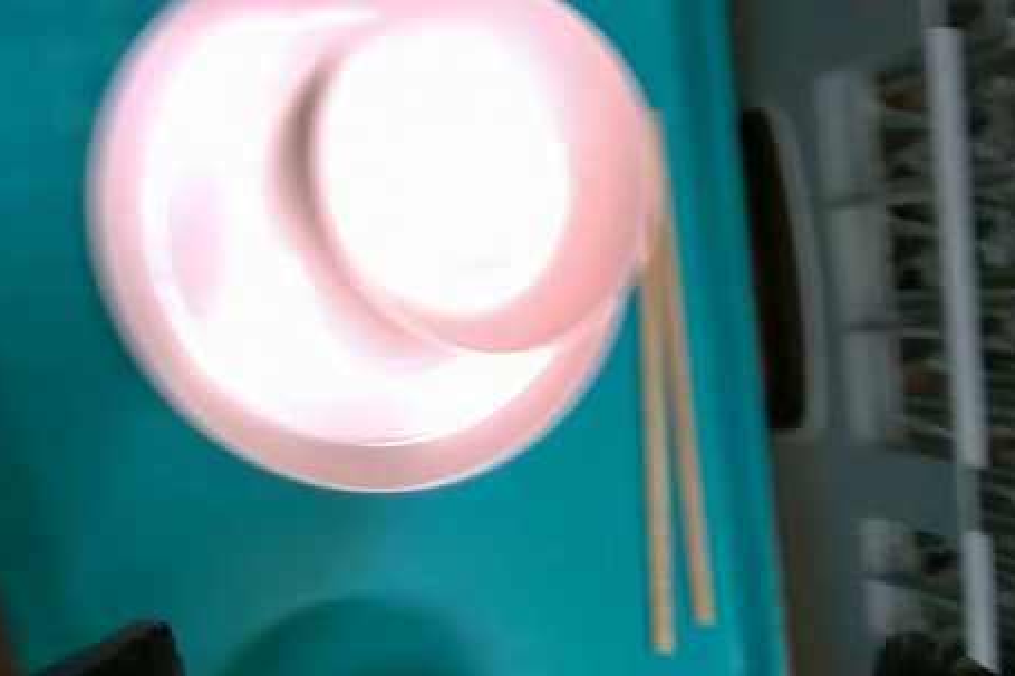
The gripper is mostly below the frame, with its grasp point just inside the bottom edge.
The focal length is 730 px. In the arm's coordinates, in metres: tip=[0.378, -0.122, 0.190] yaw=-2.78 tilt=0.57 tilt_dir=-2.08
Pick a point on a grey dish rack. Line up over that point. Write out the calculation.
Grey dish rack: pixel (1007, 447)
Spot straight below the gripper: (302, 453)
Gap right in the image ≈ 0.385 m
Gap up in the image ≈ -0.019 m
Image right, in the arm's axes = (cos(yaw), sin(yaw)) = (cos(-2.78), sin(-2.78)) = (-0.935, -0.354)
Image up, in the arm's axes = (-sin(yaw), cos(yaw)) = (0.354, -0.935)
Move = gap right · image right + gap up · image up = 0.385 · (-0.935, -0.354) + (-0.019) · (0.354, -0.935) = (-0.367, -0.119) m
Goal = tip + move = (0.378, -0.122) + (-0.367, -0.119) = (0.011, -0.241) m
Length of the move = √((-0.367)² + (-0.119)²) = 0.386 m
Already lined up (within 0.02 m)? 0.386 ≥ 0.02, so no
